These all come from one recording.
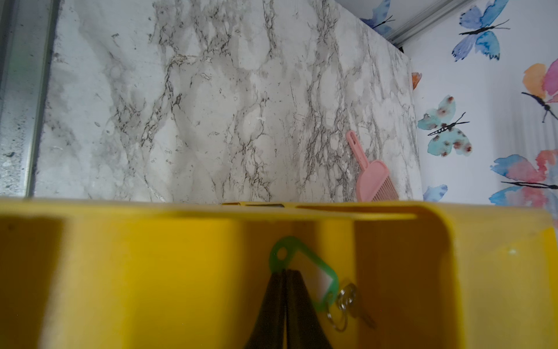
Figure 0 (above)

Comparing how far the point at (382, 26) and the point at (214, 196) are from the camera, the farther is the point at (382, 26).
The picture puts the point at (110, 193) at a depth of 183 millimetres.
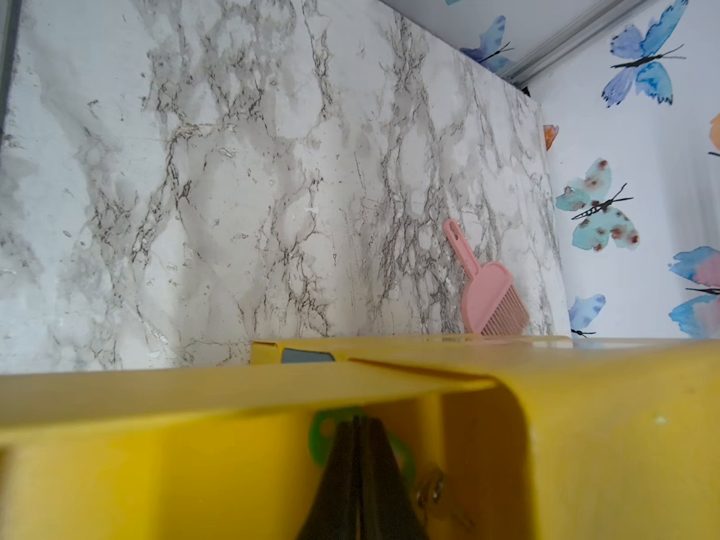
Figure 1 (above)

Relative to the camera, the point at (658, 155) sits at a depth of 462 millimetres.
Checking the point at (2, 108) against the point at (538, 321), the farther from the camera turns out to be the point at (538, 321).
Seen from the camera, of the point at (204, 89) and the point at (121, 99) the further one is the point at (204, 89).
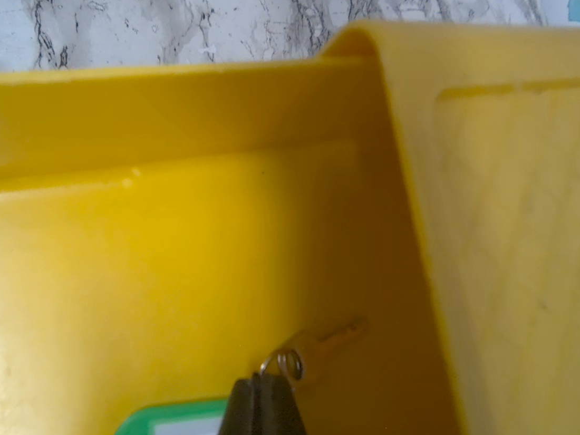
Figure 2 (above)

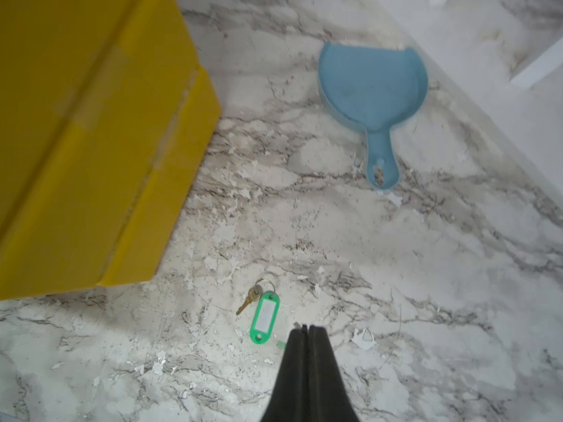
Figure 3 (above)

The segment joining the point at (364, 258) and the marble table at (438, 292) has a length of 91 millimetres.
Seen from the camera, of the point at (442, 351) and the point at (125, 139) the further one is the point at (442, 351).
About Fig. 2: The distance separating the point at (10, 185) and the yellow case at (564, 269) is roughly 132 millimetres.
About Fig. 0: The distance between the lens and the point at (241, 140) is 260 millimetres.
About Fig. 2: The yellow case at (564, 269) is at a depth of 77 millimetres.
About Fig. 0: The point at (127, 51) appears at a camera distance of 202 millimetres.
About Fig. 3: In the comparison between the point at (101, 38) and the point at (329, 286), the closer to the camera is the point at (101, 38).
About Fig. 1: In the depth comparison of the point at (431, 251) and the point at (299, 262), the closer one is the point at (299, 262).
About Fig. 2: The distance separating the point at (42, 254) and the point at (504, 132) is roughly 116 millimetres.
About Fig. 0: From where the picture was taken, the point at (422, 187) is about 546 millimetres away.
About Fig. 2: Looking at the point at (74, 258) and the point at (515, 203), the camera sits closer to the point at (515, 203).
